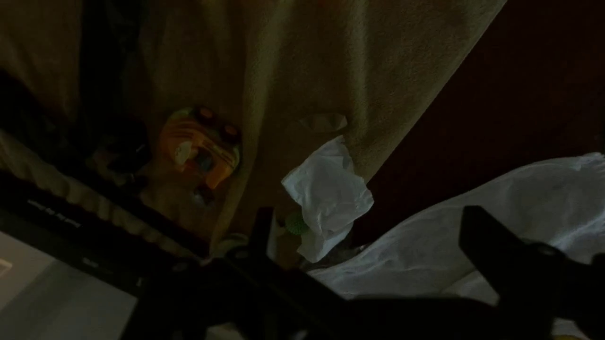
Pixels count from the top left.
<question>Quick one: depth of the crumpled white paper at (331, 193), in centimetres?</question>
<answer>approx. 50.7 cm</answer>
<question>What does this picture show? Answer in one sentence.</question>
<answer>A dark view from a gripper looking down at a brown cloth with an orange toy and a crumpled white piece on it, with a black box-like object and a white sheet nearby.</answer>
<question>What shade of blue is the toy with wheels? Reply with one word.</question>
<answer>Orange</answer>
<question>which is nearer, the long black box at (71, 222) or the orange toy at (200, 146)</question>
<answer>the orange toy</answer>
<question>How far is the crumpled white paper at (331, 193) to the orange toy at (200, 146), in centimetres?</question>
<answer>approx. 19.9 cm</answer>
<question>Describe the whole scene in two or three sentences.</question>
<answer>In dim light, an orange toy with dark wheels and a crumpled white tissue-like piece lie on a brownish cloth, with a small green object beside the white piece. A long black box-like object with pale lettering is at the lower left, and a thin white sheet is spread out at the right over a dark reddish-brown surface. Dark gripper fingers reach in from the bottom edge.</answer>
<question>Depth check: which is nearer the camera, the small green ball at (296, 224) or pixel (521, 73)?</question>
<answer>pixel (521, 73)</answer>
